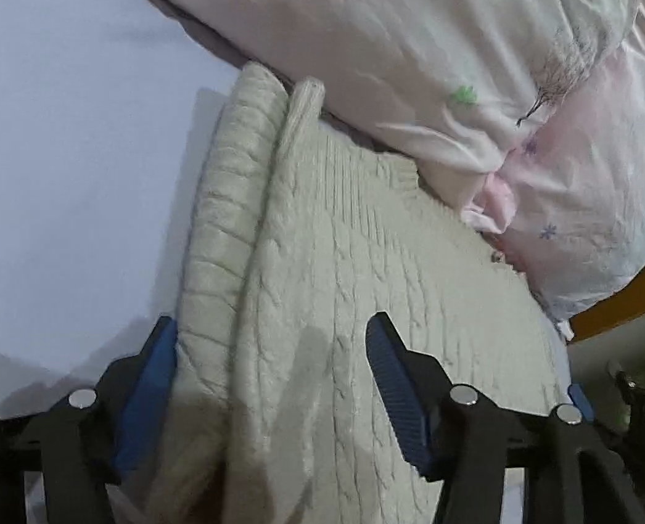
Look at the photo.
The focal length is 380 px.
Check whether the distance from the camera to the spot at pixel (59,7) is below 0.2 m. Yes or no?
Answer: yes
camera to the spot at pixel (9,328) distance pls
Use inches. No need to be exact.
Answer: 3 in from the camera.
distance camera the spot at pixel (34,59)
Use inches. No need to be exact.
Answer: It's about 4 in away.
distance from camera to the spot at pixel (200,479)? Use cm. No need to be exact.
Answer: About 9 cm from the camera.
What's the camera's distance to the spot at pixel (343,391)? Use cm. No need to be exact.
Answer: About 15 cm.
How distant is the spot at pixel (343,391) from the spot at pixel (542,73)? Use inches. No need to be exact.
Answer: Estimated: 11 in.
